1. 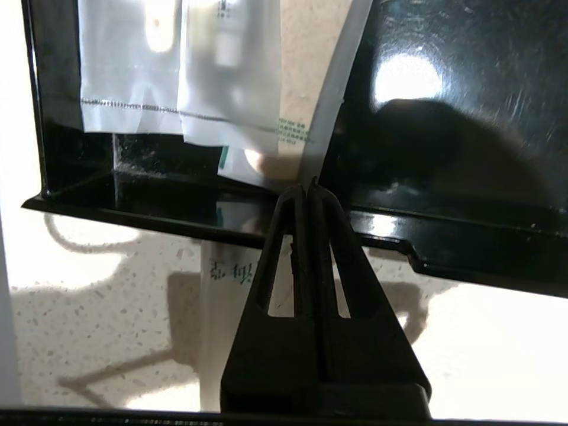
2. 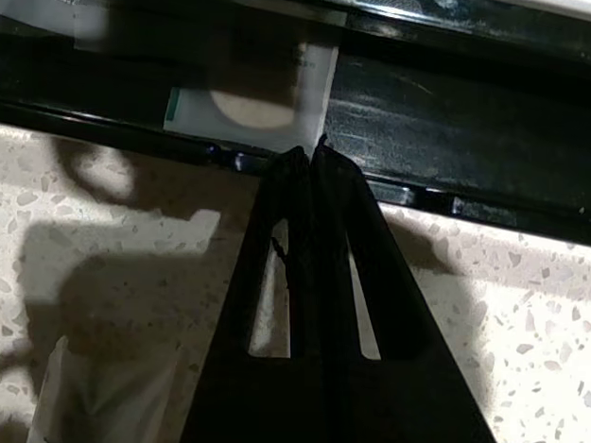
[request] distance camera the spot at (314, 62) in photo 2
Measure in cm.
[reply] 15
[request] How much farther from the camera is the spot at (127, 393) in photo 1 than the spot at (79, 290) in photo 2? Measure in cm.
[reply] 6
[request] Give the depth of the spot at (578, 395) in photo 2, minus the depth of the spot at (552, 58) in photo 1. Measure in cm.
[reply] 4
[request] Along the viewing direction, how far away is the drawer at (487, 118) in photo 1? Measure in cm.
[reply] 15
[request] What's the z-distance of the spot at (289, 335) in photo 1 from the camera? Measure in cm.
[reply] 8
